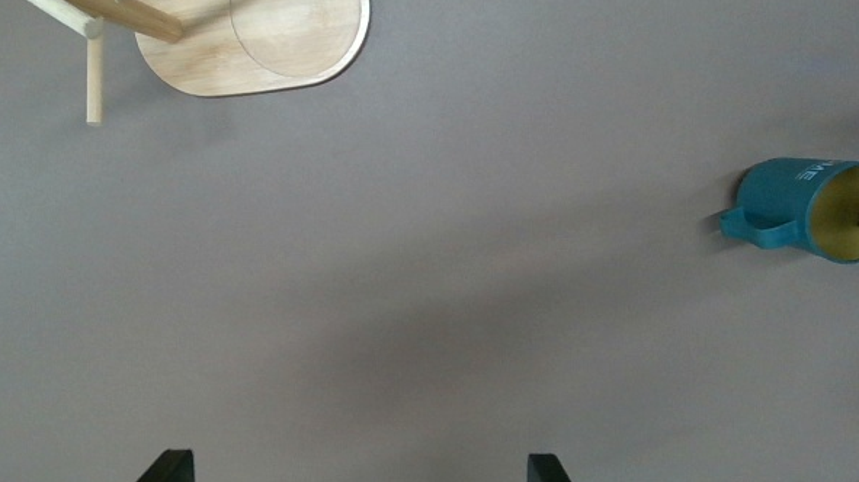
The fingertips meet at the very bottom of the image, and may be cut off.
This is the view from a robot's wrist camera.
What tool-frame translation puts the tip on the teal cup at (798, 203), in meters? Answer: right: 0.330, up: 0.074 and forward: 0.290
